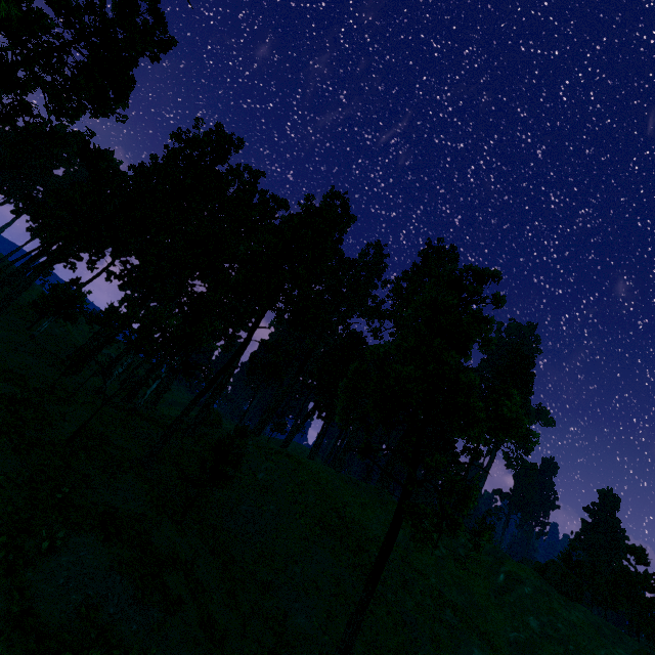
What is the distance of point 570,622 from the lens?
1188 inches

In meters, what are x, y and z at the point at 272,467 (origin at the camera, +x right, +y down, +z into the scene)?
(-5.15, 13.15, 30.83)

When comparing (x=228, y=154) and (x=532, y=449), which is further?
(x=532, y=449)

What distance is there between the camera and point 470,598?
30781 mm

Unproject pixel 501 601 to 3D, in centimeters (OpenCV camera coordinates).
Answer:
(1683, 2640, 3158)

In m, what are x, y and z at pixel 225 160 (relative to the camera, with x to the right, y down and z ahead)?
(-11.19, -18.39, 36.00)

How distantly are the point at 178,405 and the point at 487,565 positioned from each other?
55202 millimetres

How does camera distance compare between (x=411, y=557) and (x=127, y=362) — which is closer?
(x=411, y=557)

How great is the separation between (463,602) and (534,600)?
8.49 metres

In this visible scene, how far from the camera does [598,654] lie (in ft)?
90.5

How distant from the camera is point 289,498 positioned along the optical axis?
28656 millimetres

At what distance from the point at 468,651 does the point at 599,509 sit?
71.7 meters

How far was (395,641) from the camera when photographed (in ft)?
69.5

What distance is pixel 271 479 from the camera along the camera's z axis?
29453mm

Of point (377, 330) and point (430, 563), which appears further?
point (377, 330)

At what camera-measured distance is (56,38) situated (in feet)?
96.7

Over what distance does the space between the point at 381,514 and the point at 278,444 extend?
139 feet

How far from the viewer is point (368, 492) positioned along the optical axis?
3912 cm

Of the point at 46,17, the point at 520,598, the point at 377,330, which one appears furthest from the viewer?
the point at 377,330

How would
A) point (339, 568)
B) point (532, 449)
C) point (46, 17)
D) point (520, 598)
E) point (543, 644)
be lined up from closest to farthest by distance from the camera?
point (339, 568) → point (46, 17) → point (543, 644) → point (520, 598) → point (532, 449)

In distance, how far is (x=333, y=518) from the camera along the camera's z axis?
30812 millimetres

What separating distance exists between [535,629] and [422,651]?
15.4 metres

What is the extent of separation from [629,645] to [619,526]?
54.5m
